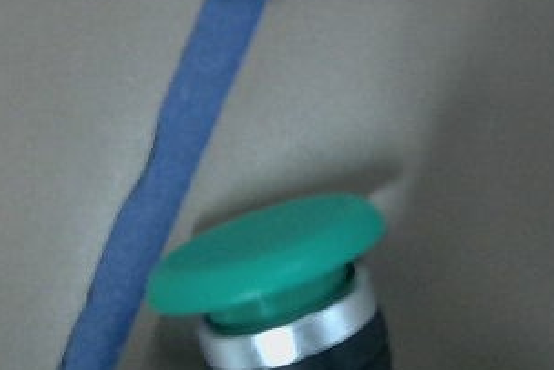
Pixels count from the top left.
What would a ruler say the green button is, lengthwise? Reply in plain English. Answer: Around 3.5 cm, longest side.
